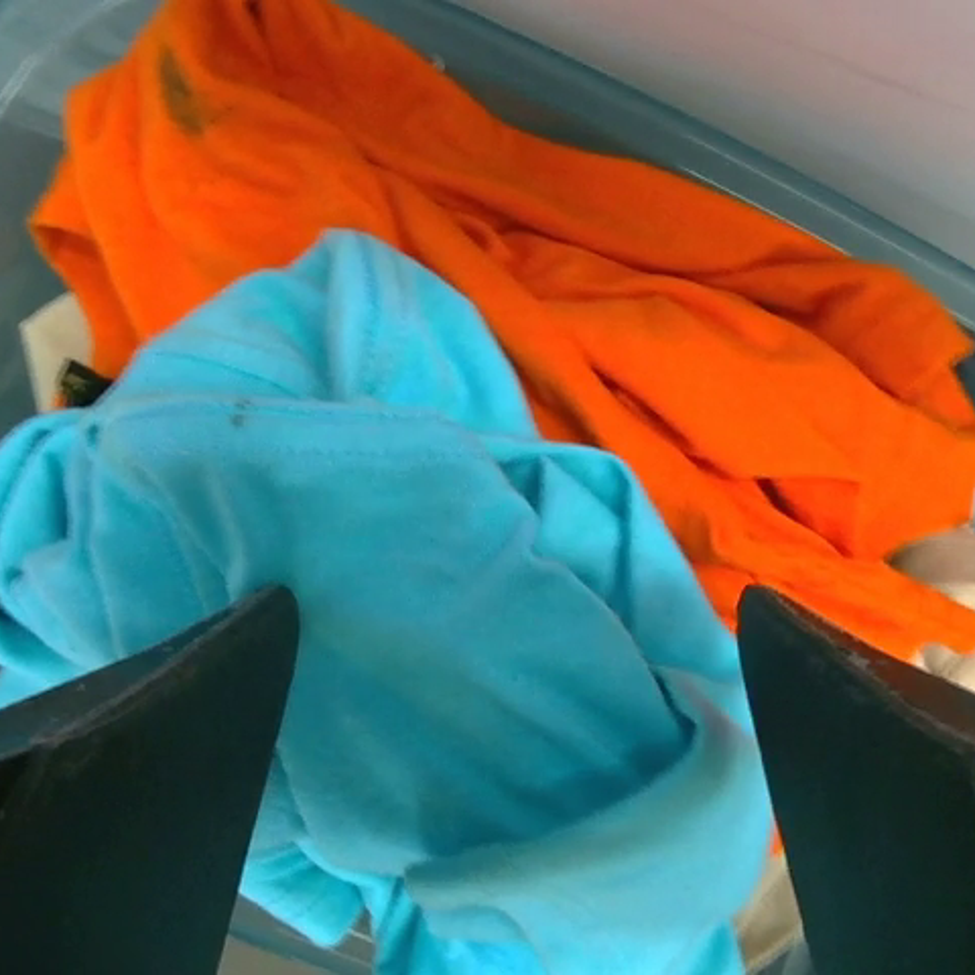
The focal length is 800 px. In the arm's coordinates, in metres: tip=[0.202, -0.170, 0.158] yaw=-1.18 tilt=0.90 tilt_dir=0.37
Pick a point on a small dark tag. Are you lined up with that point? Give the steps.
Small dark tag: pixel (80, 380)
Where the gripper would land if lowered vertically: (514, 602)
Offset right in the picture: about -0.119 m
Offset up in the picture: about 0.052 m
Picture right, in the arm's axes = (cos(yaw), sin(yaw)) = (cos(-1.18), sin(-1.18)) = (0.381, -0.925)
Picture up, in the arm's axes = (-sin(yaw), cos(yaw)) = (0.925, 0.381)
Move = offset right * picture right + offset up * picture up = -0.119 * (0.381, -0.925) + 0.052 * (0.925, 0.381) = (0.003, 0.130) m
New position = tip + move = (0.202, -0.170) + (0.003, 0.130) = (0.205, -0.040) m
Length of the move = sqrt(0.003^2 + 0.130^2) = 0.130 m
Lined up (within 0.02 m)? 0.130 >= 0.02, so no
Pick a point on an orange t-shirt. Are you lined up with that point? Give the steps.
Orange t-shirt: pixel (555, 265)
Where the gripper would land if lowered vertically: (514, 602)
Offset right in the picture: about 0.010 m
Offset up in the picture: about 0.080 m
Picture right, in the arm's axes = (cos(yaw), sin(yaw)) = (cos(-1.18), sin(-1.18)) = (0.381, -0.925)
Picture up, in the arm's axes = (-sin(yaw), cos(yaw)) = (0.925, 0.381)
Move = offset right * picture right + offset up * picture up = 0.010 * (0.381, -0.925) + 0.080 * (0.925, 0.381) = (0.078, 0.021) m
New position = tip + move = (0.202, -0.170) + (0.078, 0.021) = (0.280, -0.149) m
Length of the move = sqrt(0.078^2 + 0.021^2) = 0.081 m
Lined up (within 0.02 m)? 0.081 >= 0.02, so no
